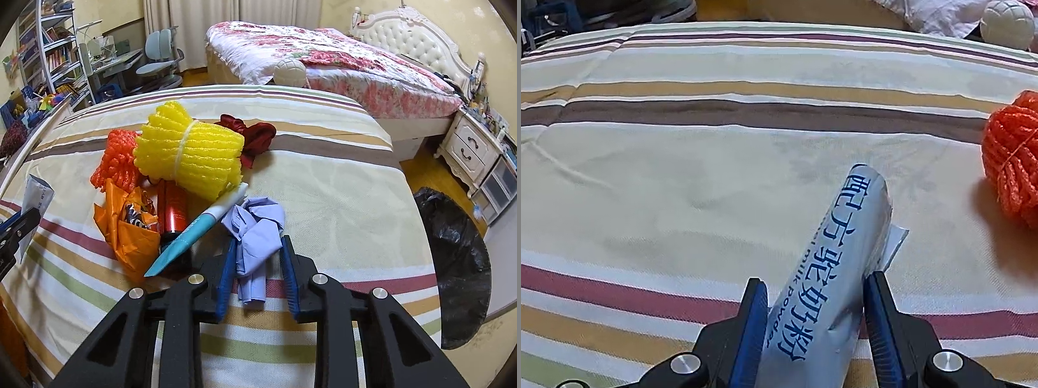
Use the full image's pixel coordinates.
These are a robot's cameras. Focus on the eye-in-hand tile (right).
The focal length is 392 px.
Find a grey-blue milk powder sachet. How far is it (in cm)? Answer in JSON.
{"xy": [829, 293], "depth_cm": 10.7}
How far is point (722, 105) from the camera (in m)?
0.253
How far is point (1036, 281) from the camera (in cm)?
15.8
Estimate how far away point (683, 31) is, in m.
0.364
